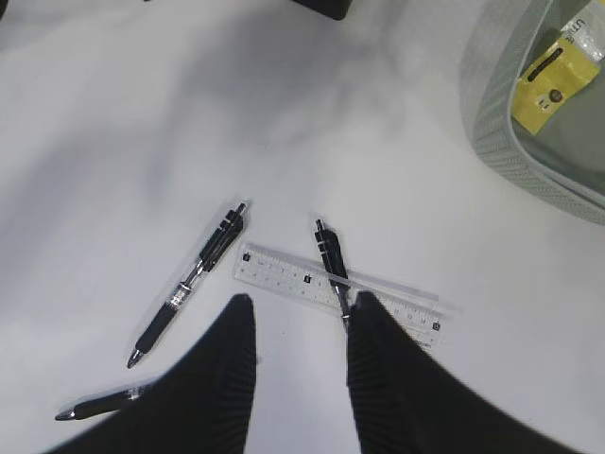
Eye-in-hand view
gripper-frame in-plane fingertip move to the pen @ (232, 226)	Left by 5cm and down by 8cm.
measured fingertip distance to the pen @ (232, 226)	23cm.
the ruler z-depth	36cm.
